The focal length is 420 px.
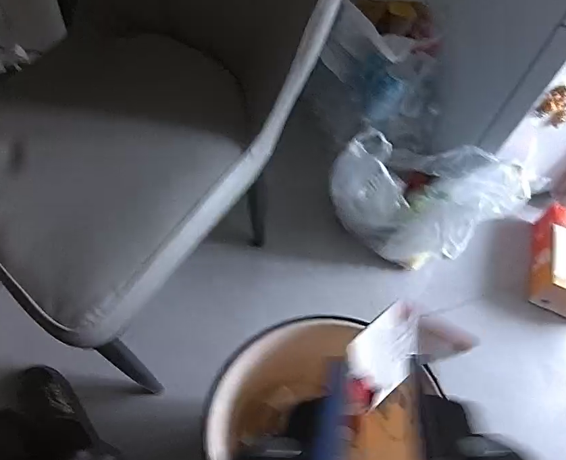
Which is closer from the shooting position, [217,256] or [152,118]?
[152,118]

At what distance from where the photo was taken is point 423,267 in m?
0.922

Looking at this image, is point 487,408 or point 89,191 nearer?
point 89,191

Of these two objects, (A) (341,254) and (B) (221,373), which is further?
(A) (341,254)

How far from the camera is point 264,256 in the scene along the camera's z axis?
2.931ft

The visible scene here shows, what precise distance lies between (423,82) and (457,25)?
16.6cm

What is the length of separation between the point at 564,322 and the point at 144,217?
3.356 feet

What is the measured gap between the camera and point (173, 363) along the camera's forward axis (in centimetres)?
76.0

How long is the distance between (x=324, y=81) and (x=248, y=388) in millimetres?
762

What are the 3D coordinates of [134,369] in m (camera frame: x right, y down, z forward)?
(-0.226, 0.195, 0.562)

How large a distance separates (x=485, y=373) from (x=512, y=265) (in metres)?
0.314

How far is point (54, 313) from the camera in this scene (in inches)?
14.10

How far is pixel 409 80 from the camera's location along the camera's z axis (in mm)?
788

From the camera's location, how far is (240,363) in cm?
38.2

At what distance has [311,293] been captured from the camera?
862 millimetres

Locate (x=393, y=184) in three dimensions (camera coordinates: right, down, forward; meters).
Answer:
(0.199, -0.084, 0.736)

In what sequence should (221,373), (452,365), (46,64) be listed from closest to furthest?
1. (221,373)
2. (46,64)
3. (452,365)

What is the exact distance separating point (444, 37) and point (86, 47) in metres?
0.751

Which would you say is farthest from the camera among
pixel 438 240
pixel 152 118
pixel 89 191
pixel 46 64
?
pixel 438 240

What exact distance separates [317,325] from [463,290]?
2.087 feet

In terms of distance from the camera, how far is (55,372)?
2.281ft

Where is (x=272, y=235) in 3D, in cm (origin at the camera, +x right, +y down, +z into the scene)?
(-2.3, 1.1, 92.1)

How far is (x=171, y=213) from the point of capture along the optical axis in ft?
1.383
